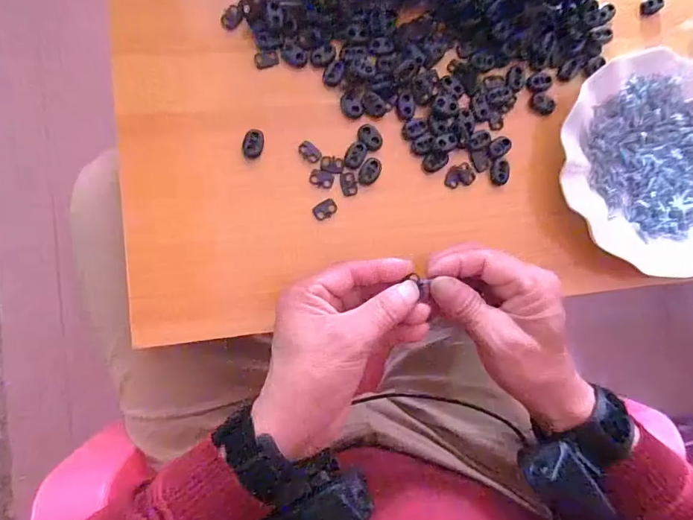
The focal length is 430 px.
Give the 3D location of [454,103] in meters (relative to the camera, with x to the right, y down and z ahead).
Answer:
(0.087, -0.127, 0.348)

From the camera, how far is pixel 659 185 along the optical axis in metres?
0.360

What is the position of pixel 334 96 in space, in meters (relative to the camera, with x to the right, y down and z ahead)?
(-0.009, -0.131, 0.345)

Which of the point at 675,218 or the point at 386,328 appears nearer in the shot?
the point at 386,328

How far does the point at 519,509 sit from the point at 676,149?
1.051 feet

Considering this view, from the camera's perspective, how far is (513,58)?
36.0 centimetres

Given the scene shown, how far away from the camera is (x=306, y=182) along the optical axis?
33.4 centimetres

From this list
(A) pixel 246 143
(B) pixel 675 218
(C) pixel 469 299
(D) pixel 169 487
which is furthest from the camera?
(B) pixel 675 218

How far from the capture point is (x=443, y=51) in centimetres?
35.3

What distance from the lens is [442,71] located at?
1.162 feet

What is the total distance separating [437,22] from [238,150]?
18.9 centimetres

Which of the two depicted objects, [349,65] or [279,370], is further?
[349,65]

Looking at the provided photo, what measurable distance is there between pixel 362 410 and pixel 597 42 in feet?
1.274

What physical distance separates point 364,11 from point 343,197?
144 mm

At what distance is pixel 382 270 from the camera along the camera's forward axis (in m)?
0.287

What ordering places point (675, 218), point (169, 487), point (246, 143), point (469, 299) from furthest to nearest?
point (675, 218)
point (246, 143)
point (469, 299)
point (169, 487)

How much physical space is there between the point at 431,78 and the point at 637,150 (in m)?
0.184

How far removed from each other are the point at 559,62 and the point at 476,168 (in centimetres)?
11.9

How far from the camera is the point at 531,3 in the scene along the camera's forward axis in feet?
1.132

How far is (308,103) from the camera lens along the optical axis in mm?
345

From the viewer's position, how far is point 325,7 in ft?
1.085

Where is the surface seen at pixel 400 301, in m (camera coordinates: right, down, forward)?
(0.034, 0.026, 0.273)
